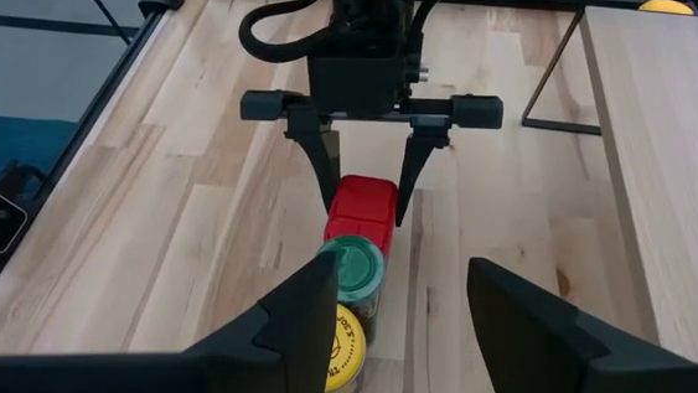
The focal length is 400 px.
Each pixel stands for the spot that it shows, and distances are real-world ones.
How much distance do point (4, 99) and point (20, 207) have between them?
5.322 feet

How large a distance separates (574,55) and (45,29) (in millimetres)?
2167

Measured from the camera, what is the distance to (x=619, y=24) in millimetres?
305

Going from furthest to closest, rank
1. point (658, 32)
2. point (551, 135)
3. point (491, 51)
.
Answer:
point (491, 51), point (551, 135), point (658, 32)

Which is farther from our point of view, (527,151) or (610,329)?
(527,151)

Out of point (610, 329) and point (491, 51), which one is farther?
point (491, 51)

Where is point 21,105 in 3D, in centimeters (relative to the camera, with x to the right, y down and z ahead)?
(-123.9, -34.2, 157.1)

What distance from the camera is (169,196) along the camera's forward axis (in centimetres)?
40.9

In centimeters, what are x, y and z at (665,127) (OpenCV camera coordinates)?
(20.3, -4.5, 24.7)

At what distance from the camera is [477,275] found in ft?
0.313

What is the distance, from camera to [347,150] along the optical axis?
1.422 feet

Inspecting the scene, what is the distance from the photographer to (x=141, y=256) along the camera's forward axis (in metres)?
0.374

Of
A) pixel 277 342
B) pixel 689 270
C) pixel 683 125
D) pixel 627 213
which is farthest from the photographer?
pixel 683 125

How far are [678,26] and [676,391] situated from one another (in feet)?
1.229

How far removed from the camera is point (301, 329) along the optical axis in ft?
0.217

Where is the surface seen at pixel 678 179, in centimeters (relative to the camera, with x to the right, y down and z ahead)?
(19.4, -1.0, 22.5)

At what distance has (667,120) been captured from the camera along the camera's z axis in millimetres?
250

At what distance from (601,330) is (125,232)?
41.2 centimetres

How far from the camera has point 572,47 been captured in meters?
0.515

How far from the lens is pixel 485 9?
564 mm

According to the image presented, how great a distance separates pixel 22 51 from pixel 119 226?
1.888m

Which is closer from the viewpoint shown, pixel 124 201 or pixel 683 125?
pixel 683 125

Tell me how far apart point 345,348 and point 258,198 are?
22.1cm
